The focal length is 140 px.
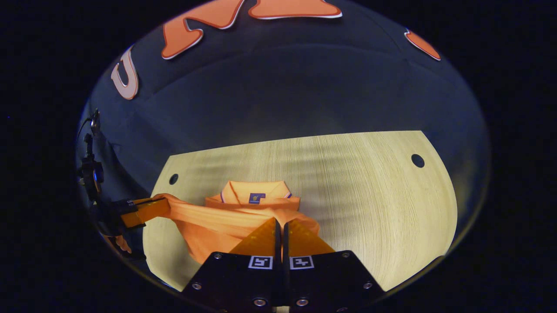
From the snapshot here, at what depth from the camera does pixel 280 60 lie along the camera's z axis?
19.5 centimetres

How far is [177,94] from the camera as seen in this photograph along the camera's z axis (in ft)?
0.825

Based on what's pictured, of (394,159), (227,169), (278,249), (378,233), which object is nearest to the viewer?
(278,249)

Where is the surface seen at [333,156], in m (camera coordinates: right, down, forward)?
(0.145, -0.012, 0.353)

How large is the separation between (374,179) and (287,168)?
8.95 inches

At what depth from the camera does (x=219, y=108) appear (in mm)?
314

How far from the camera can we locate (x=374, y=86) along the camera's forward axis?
0.211 m

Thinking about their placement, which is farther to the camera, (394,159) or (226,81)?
(394,159)

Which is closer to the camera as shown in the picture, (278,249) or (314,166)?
(278,249)

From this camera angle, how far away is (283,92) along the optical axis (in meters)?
0.269

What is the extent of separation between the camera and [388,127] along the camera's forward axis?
32.6cm

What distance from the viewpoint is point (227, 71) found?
0.703 feet

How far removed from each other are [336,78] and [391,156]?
11.05 inches

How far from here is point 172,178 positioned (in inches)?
17.21

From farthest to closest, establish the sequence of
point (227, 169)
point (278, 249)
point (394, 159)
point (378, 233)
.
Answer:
point (227, 169) → point (394, 159) → point (378, 233) → point (278, 249)

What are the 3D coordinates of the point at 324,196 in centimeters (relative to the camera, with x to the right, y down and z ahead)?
(9.9, 9.1, 28.7)

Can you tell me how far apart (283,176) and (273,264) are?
292 millimetres

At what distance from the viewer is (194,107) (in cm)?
30.1

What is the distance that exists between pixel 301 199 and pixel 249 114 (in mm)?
267

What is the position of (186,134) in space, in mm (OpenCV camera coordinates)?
(-333, -104, 411)

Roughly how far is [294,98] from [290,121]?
0.279 feet

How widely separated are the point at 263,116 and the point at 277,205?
24.9cm
